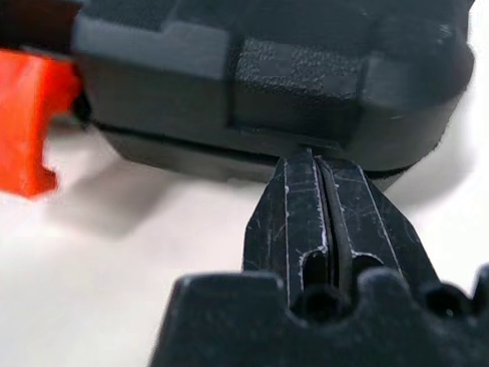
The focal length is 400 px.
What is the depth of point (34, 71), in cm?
9.1
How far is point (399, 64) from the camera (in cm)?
9.2
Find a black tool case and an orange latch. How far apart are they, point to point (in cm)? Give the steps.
Black tool case: pixel (232, 41), depth ≈ 9.2 cm
Orange latch: pixel (18, 88), depth ≈ 9.1 cm
Difference in the image plane ≈ 5.1 cm
Depth difference = 9.2 − 9.1 = 0.1 cm
Distance = √(difference in the image plane² + depth difference²) = √(5.1² + 0.1²) = 5.1 cm
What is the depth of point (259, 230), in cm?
7.9
